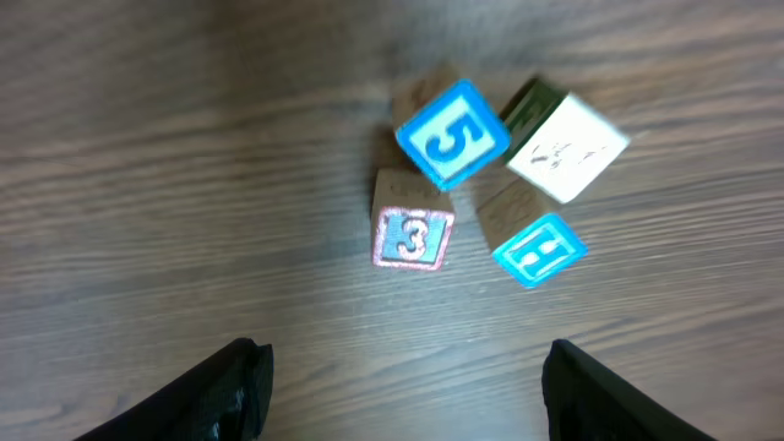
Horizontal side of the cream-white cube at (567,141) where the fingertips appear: left
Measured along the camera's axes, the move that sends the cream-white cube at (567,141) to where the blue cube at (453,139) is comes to 40 millimetres to the left, 0 millimetres up and 2 millimetres back.
